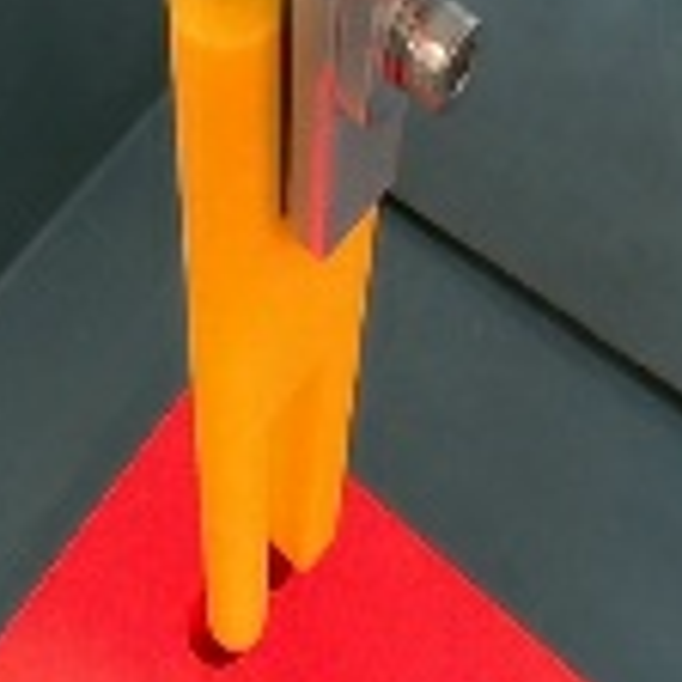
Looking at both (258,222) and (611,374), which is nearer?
(258,222)

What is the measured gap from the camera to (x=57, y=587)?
0.270 meters

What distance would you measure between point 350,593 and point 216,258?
0.149 metres

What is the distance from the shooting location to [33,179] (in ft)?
1.247

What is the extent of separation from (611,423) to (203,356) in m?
0.254

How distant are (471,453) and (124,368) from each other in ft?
0.446

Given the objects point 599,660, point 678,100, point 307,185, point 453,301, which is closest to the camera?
point 307,185

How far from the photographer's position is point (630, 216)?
0.384 m

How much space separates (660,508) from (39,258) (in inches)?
10.04

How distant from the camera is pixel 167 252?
15.56 inches

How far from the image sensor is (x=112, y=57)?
40.2 centimetres

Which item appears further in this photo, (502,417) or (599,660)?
(502,417)

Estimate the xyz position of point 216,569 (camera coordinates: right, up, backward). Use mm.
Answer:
(-29, -39, -214)

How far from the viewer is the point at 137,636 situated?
0.266 m

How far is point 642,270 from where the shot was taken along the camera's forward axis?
15.15 inches

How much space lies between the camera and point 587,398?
1.273 ft

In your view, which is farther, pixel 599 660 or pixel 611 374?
pixel 611 374

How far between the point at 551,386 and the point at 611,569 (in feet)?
0.199

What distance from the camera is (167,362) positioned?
0.370 m

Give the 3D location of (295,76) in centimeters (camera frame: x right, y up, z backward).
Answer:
(-0.6, 2.7, -12.8)

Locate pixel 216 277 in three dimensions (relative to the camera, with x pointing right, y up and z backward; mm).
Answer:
(-20, 8, -153)

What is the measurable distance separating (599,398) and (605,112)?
8.4 cm

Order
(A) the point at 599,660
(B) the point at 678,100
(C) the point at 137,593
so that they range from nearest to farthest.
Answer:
1. (C) the point at 137,593
2. (A) the point at 599,660
3. (B) the point at 678,100
